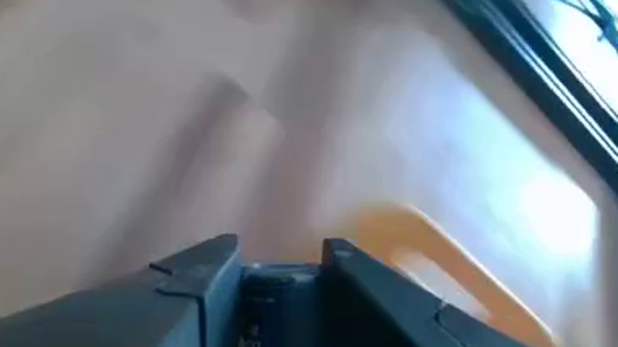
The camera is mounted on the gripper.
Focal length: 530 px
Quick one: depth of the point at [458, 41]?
435 millimeters.
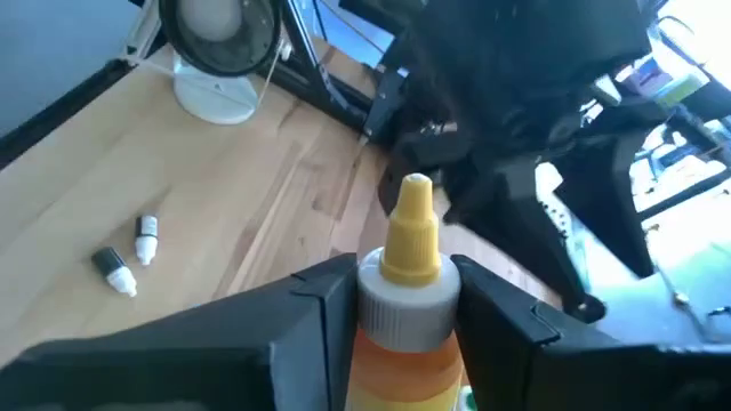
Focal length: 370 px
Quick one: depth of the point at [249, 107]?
500 millimeters.
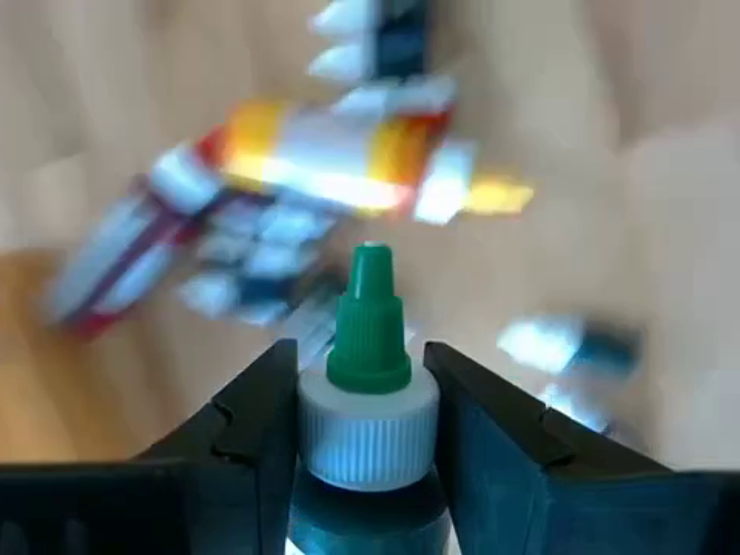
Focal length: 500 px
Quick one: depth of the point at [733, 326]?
208 millimeters.
